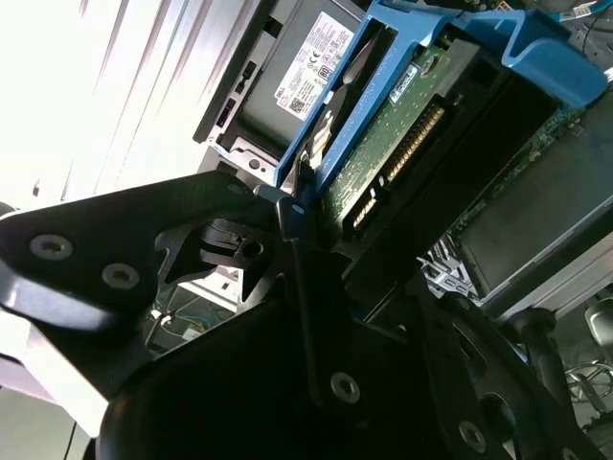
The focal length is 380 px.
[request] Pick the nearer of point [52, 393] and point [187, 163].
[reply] point [52, 393]
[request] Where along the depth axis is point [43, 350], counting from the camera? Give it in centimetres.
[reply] 6.6
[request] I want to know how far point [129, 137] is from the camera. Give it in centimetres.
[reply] 50.9
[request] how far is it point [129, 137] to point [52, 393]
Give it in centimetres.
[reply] 50.3
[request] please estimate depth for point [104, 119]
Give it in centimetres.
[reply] 49.8
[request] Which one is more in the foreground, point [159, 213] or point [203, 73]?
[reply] point [159, 213]
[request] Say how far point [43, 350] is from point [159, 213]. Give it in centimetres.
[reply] 3.6
